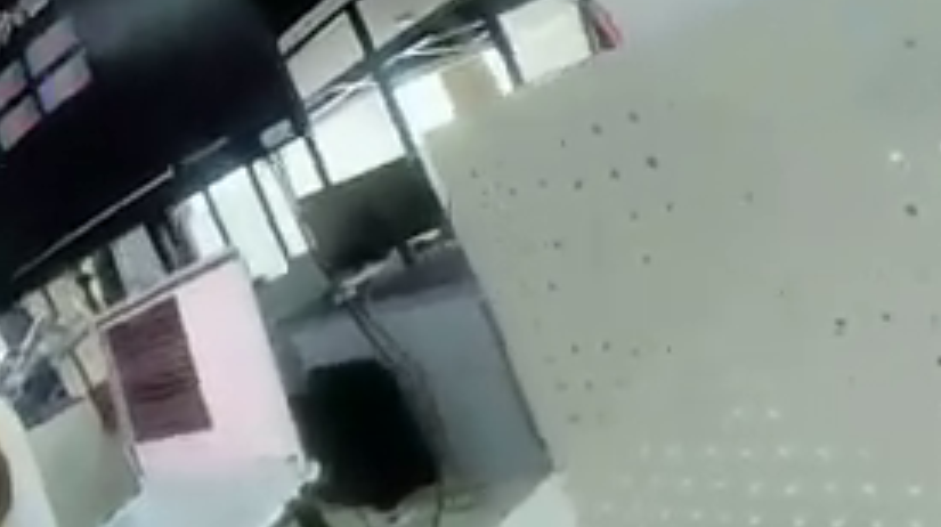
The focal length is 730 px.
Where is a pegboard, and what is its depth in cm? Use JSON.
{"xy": [881, 337], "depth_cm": 31.0}
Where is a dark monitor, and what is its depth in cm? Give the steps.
Position in the image: (354, 224)
Opposite edges: (355, 179), (389, 253)
Span in the image = sqrt((389 - 355)^2 + (253 - 179)^2) = 81 px
Real span: about 36.7 cm
Distance from the camera = focal length * real span / span in the image = 730 * 36.7 / 81 = 330.8 cm
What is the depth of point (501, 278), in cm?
48.2
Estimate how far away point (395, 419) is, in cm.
274.0
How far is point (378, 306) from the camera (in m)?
2.78
